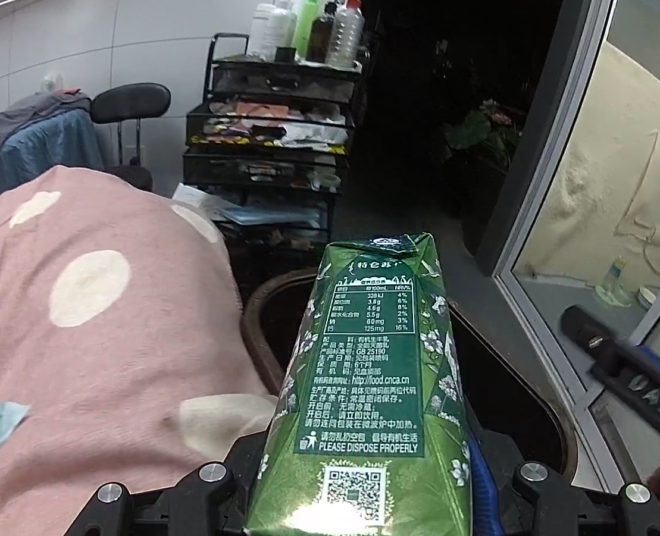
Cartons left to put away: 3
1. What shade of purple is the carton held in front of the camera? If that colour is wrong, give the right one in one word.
Green
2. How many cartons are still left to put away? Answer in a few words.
3 cartons
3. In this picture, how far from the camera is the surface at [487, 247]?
About 66.0 inches
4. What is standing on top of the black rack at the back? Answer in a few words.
Several bottles
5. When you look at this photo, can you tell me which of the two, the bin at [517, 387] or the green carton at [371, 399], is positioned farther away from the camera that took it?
The bin
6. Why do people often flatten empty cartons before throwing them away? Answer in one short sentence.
Flattened cartons take up less space in the bin.
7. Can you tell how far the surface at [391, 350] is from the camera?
About 3.6 inches
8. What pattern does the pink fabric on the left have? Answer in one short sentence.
It has large whitish polka dots.
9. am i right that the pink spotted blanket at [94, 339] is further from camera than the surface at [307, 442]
Yes
